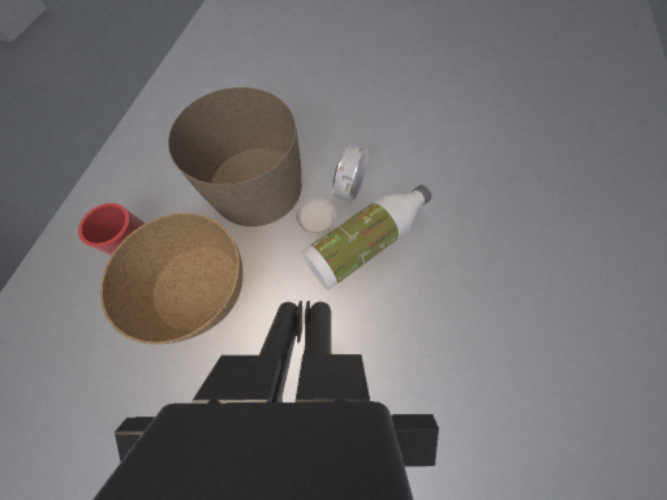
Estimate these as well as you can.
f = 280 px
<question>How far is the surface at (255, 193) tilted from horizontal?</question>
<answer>89 deg</answer>
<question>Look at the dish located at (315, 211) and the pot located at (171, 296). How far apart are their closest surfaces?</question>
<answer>10 cm</answer>
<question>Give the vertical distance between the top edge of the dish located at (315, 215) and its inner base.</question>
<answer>1 cm</answer>
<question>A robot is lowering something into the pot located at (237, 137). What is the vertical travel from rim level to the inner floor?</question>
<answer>12 cm</answer>
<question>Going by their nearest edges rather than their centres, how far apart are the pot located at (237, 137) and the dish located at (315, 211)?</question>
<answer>1 cm</answer>
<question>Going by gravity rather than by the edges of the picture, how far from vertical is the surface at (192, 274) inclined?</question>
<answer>90 deg</answer>
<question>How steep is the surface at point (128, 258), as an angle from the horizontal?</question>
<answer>79 deg</answer>
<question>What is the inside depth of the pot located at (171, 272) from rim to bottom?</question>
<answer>7 cm</answer>
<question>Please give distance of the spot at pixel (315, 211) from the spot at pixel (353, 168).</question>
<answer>10 cm</answer>
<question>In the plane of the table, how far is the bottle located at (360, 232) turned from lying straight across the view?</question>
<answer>37 deg</answer>
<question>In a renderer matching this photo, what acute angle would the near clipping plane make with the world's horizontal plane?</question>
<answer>22 deg</answer>
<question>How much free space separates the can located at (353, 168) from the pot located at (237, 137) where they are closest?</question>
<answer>5 cm</answer>
